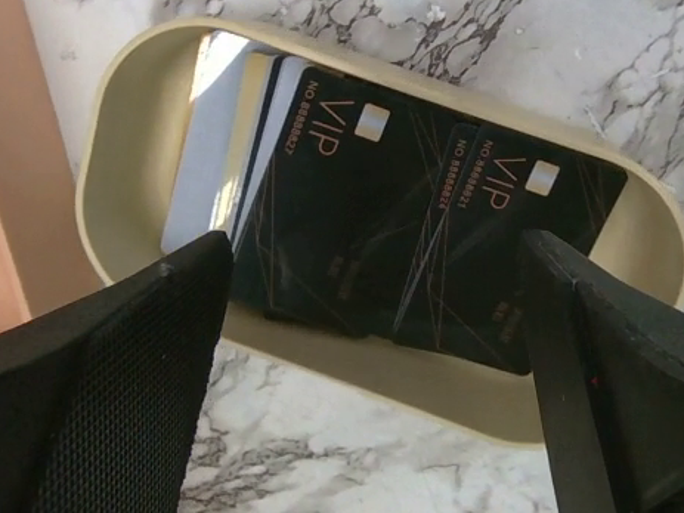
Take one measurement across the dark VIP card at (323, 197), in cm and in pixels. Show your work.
Physical size ~ 4.4 cm
Edge pixels: (265, 175), (388, 223)
Size in pixels = sqrt((388 - 265)**2 + (223 - 175)**2) = 132 px
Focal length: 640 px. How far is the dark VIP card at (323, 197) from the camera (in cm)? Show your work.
Distance from the camera = focal length * physical size / size in pixels = 640 * 4.4 / 132 = 21.3 cm
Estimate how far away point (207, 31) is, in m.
0.200
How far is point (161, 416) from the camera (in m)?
0.105
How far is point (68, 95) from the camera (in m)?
0.244
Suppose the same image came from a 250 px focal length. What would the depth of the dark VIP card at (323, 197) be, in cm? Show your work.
Distance from the camera = focal length * physical size / size in pixels = 250 * 4.4 / 132 = 8.3 cm
